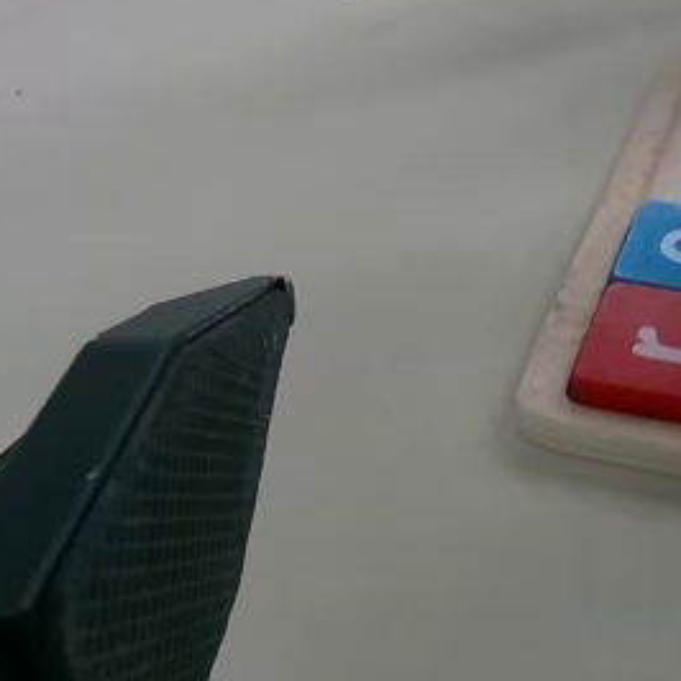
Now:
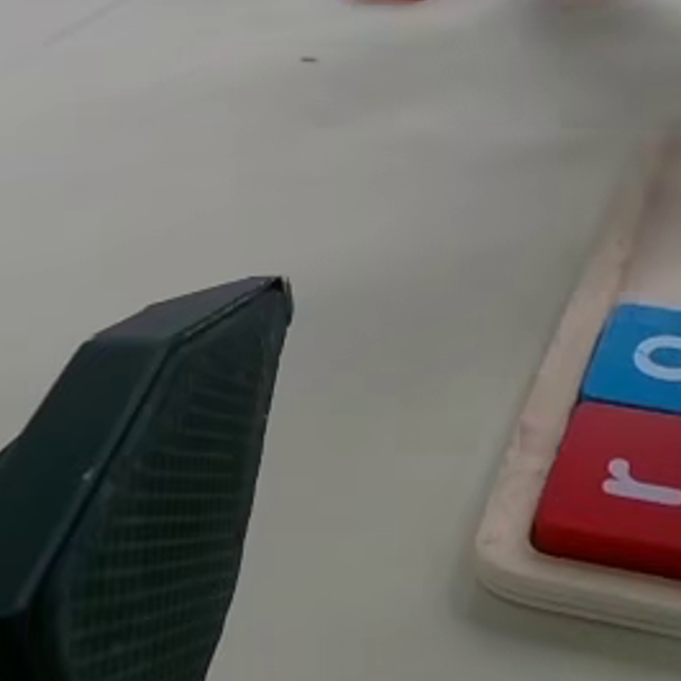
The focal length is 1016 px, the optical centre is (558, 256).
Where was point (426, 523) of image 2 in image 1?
[468, 383]
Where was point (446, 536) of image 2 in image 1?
[487, 394]
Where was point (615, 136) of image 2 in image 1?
[643, 61]
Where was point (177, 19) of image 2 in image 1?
out of view
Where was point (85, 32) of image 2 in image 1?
out of view
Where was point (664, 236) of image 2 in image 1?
out of view
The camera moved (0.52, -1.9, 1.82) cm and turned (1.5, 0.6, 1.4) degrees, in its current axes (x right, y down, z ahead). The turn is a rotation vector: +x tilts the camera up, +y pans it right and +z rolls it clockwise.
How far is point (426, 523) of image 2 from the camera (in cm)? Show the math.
Same point in image 1: (468, 383)
Lens distortion: small
Without the rotation = (468, 383) rotated by (-1.5, -0.6, -1.4) degrees = (460, 413)
Shift in y = 413 - 523 = -110 px
Pixels from centre = 413 - 256 = 157 px
Depth = (focal length × move down - pixels from centre × move ahead) / shift = (1016 × (-1.9) - 157 × 1.82) / (-110) = (-1930.4 - 285.74) / (-110) = -2216.14 / (-110) = 20.1 cm
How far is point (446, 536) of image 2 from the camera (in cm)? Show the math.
Same point in image 1: (487, 394)
Lens distortion: small
Without the rotation = (487, 394) rotated by (-1.5, -0.6, -1.4) degrees = (480, 423)
Shift in y = 423 - 536 = -113 px
Pixels from centre = 423 - 256 = 167 px
Depth = (focal length × move down - pixels from centre × move ahead) / shift = (1016 × (-1.9) - 167 × 1.82) / (-113) = (-1930.4 - 303.94) / (-113) = -2234.34 / (-113) = 19.8 cm
